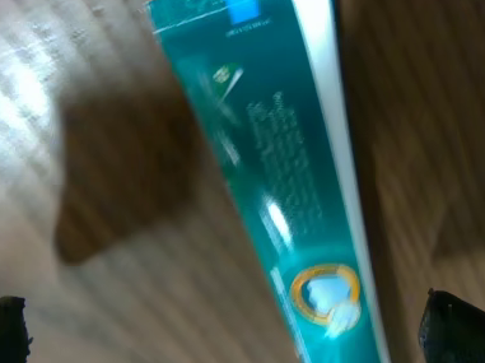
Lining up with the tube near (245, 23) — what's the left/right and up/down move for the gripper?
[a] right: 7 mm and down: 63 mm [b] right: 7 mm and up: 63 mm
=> b
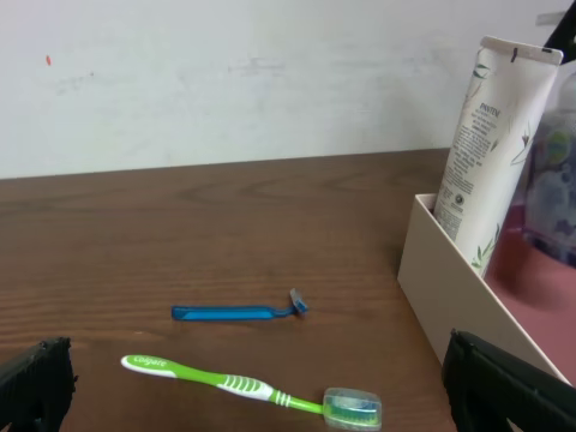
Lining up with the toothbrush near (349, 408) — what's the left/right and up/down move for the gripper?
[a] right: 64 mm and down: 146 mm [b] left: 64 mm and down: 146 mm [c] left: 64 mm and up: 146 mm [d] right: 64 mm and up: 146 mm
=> a
